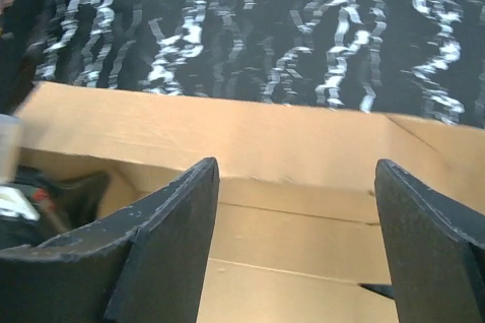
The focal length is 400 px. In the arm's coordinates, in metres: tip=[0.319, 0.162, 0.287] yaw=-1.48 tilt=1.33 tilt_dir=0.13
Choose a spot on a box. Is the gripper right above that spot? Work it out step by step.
Box: pixel (297, 239)
Going straight down, the gripper lands at: (335, 257)
Error right in the picture ~ -0.036 m
Error up in the picture ~ 0.018 m
Picture right, in the arm's axes = (cos(yaw), sin(yaw)) = (cos(-1.48), sin(-1.48)) = (0.091, -0.996)
Picture up, in the arm's axes = (-sin(yaw), cos(yaw)) = (0.996, 0.091)
Move = error right * picture right + error up * picture up = -0.036 * (0.091, -0.996) + 0.018 * (0.996, 0.091) = (0.015, 0.037) m
Goal = tip + move = (0.319, 0.162) + (0.015, 0.037) = (0.334, 0.199) m
Distance to move = sqrt(0.015**2 + 0.037**2) = 0.040 m
Lined up (within 0.02 m)? 0.040 >= 0.02, so no
